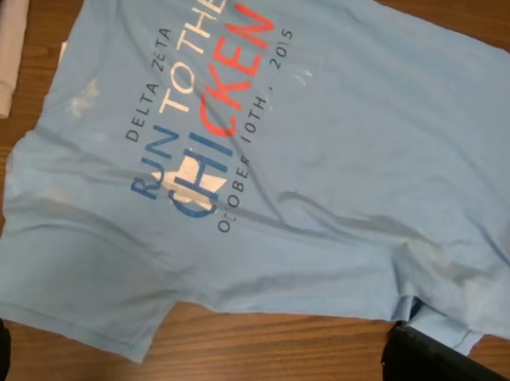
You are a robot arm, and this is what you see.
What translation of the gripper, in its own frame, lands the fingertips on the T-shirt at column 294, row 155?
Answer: 4 inches right, 4 inches down, 15 inches forward.
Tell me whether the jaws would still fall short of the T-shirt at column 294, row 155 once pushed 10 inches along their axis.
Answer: Yes.
